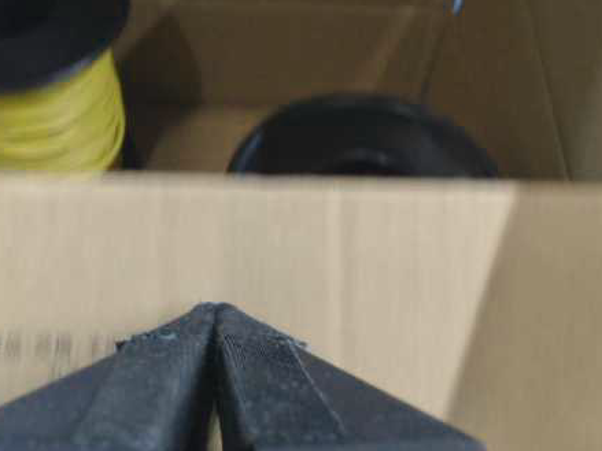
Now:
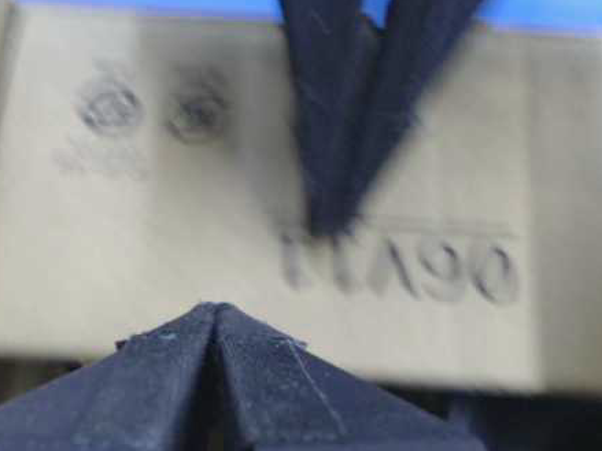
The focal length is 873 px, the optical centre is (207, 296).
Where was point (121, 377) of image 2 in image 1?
on the gripper
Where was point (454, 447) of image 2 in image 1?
on the gripper
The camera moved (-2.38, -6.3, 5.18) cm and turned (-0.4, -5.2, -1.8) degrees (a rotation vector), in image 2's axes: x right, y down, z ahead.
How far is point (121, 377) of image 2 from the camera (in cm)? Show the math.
In image 1: it moves with the camera, so can't triangulate
Estimated depth: about 10.2 cm
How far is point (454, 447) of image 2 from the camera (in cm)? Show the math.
In image 1: it moves with the camera, so can't triangulate
Estimated depth: about 7.6 cm
